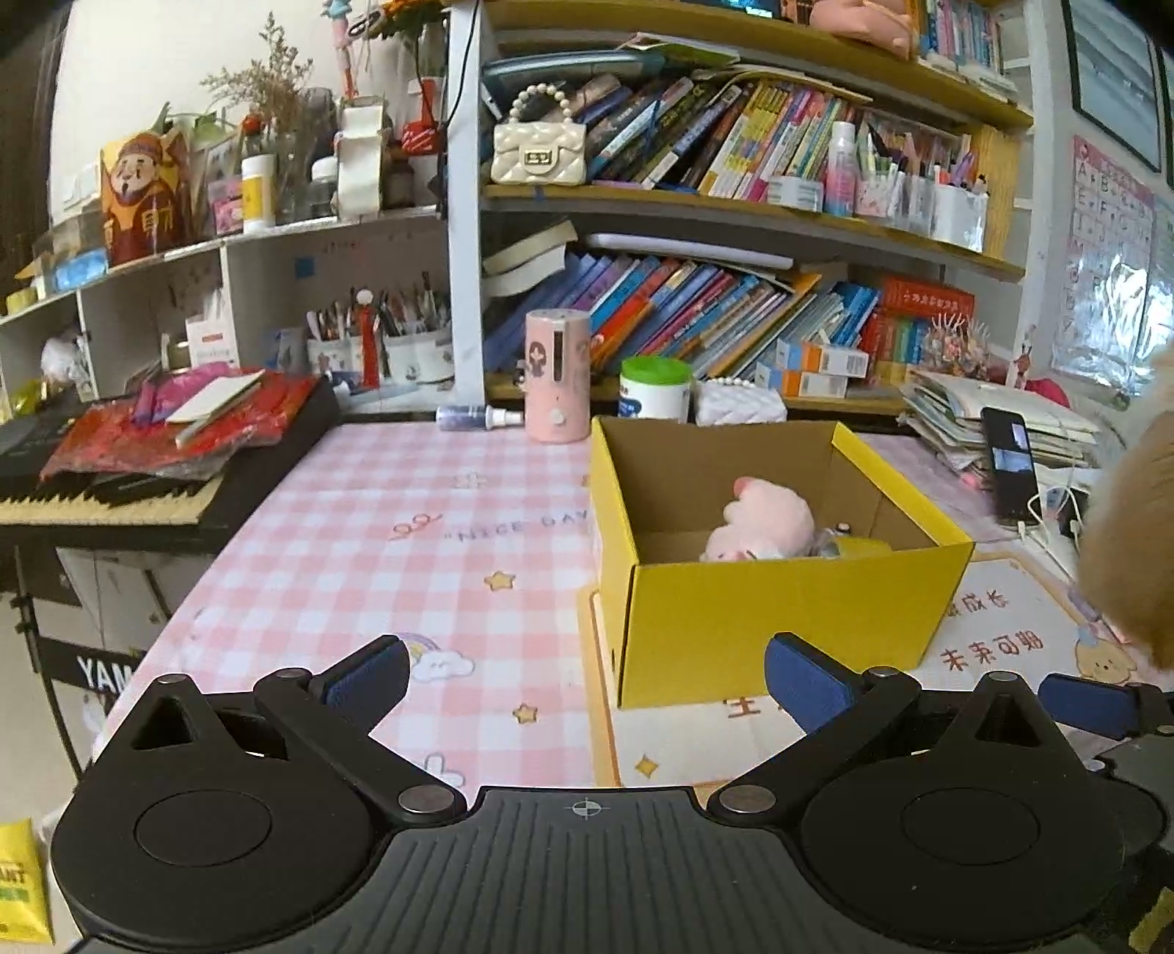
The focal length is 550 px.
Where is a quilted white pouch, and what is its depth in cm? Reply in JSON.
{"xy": [532, 153], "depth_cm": 60.2}
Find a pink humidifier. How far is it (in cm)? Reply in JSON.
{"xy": [556, 359], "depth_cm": 65.2}
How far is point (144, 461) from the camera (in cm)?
51.4
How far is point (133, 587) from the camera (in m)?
0.96
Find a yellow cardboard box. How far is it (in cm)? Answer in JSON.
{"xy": [690, 627], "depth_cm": 30.8}
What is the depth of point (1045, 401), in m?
0.65
